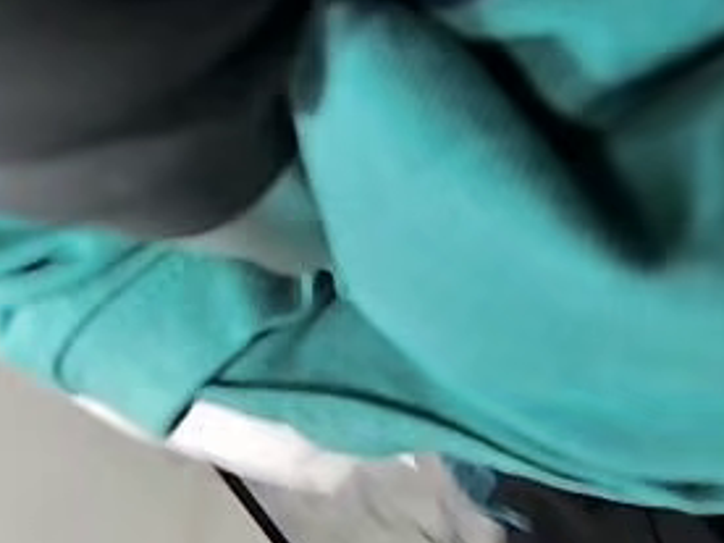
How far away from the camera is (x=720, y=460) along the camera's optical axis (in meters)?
0.100

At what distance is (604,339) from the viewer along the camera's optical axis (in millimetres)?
90

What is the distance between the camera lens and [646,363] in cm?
9.1

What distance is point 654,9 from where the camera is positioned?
0.235 ft

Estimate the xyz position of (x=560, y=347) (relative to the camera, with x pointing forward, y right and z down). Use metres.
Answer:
(0.096, 0.024, 0.009)

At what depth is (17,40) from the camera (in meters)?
0.074

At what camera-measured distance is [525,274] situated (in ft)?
0.285

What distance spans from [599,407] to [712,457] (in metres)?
0.015

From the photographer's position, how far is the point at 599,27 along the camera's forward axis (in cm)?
7.4

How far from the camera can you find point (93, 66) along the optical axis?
7.8cm

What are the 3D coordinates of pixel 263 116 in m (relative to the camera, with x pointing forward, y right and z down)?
(0.093, -0.012, -0.018)

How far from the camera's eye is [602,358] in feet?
0.307

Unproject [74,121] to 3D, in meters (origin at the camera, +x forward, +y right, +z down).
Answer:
(0.085, -0.031, -0.016)
